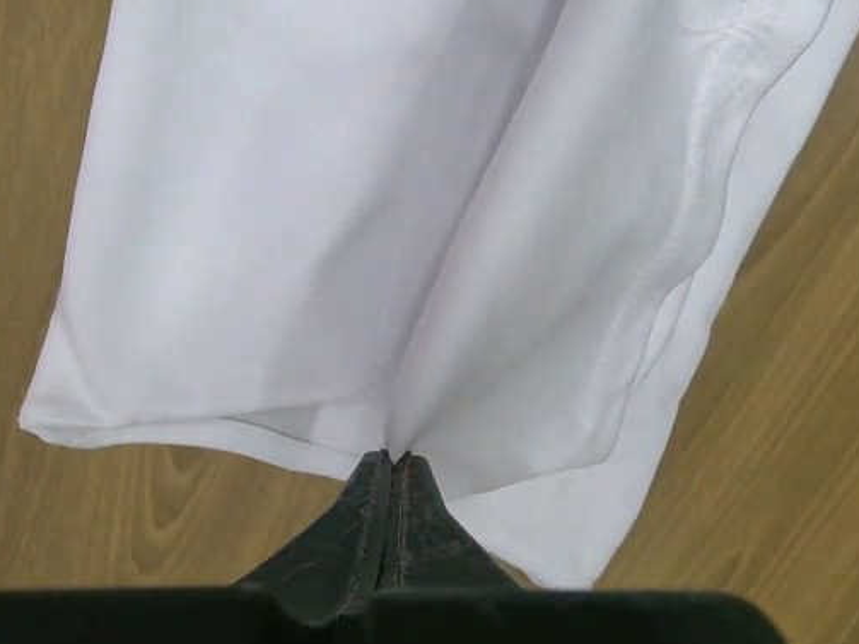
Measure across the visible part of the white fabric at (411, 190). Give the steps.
True size ≈ 20.4 cm
Endpoints: (97, 99), (730, 283)
Size in the image = √((730 − 97)² + (283 − 99)²) = 659 px
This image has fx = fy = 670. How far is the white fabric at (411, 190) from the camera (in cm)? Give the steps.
Depth = focal length × true size / size in the image = 670 × 20.4 / 659 = 20.7 cm
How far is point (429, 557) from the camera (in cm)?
8.6
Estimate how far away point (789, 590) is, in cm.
26.8
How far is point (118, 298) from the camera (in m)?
0.222
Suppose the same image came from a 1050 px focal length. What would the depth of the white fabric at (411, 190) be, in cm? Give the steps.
Depth = focal length × true size / size in the image = 1050 × 20.4 / 659 = 32.5 cm
